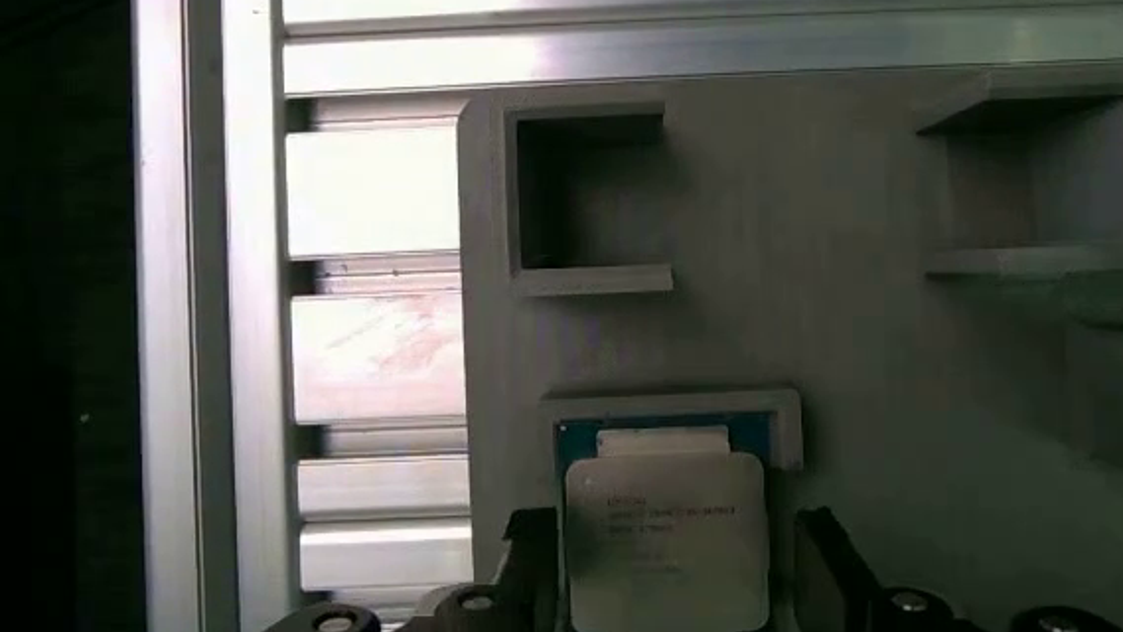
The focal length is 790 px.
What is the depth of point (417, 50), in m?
0.19
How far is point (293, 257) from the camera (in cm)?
19.1
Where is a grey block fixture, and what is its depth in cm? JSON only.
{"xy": [1047, 182], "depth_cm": 17.7}
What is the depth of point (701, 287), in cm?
18.4
